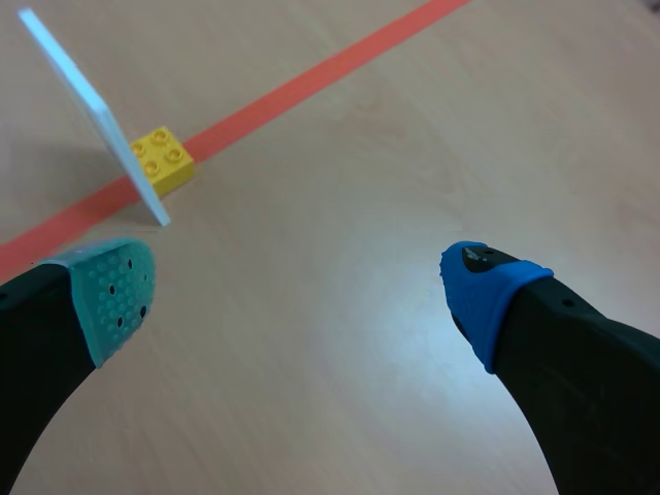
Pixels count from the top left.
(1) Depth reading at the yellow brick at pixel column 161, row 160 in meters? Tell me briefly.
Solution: I'd say 0.253 m.
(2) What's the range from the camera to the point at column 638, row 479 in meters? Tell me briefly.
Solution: Approximately 0.060 m.
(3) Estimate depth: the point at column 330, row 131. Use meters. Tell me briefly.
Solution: It's 0.294 m away.
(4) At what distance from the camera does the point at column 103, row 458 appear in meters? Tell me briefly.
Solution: The depth is 0.217 m.
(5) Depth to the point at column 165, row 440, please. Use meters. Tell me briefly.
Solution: 0.222 m.
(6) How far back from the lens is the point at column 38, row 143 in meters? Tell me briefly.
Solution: Roughly 0.269 m from the viewpoint.
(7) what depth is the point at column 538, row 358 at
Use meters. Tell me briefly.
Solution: The camera is 0.082 m from the point at column 538, row 358.
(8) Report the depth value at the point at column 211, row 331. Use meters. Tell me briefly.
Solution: 0.243 m, roughly.
